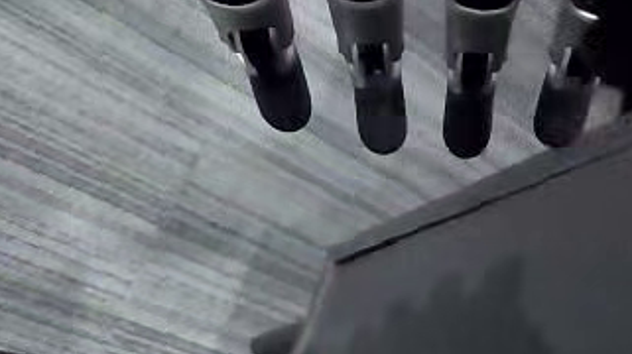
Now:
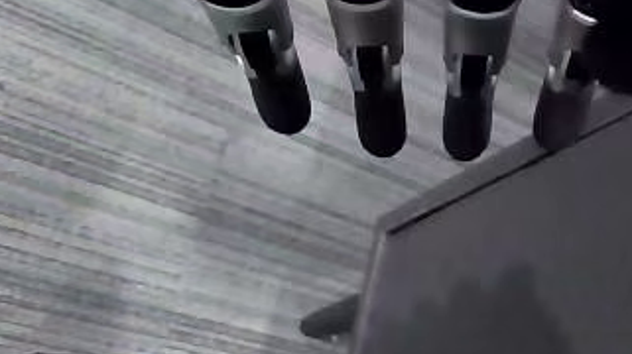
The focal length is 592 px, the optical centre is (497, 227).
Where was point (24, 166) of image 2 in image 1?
out of view
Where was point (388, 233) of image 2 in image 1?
[336, 263]
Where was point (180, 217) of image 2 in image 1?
[140, 224]
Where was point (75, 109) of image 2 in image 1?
[49, 106]
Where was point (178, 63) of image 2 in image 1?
[159, 72]
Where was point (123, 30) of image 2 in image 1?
[108, 35]
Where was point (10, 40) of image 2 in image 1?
out of view
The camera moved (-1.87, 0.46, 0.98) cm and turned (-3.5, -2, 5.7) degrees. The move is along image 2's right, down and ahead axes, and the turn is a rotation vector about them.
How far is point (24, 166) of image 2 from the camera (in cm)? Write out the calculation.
Same point in image 1: out of view, so can't triangulate
Depth by eye ≈ 53.8 cm
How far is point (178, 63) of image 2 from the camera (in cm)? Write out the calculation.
Same point in image 1: (159, 72)
Lens distortion: small
Corrected for the turn = (159, 72) rotated by (3.5, 2, -5.7) degrees = (165, 70)
Shift in x = 165 − 178 = -13 px
Pixels from centre = 165 − 497 = -332 px
Depth = (focal length × move right − pixels from centre × move ahead) / shift = (592 × (-1.87) − (-332) × 0.98) / (-13) = (-1107.04 − (-325.36)) / (-13) = -781.68 / (-13) = 60.1 cm
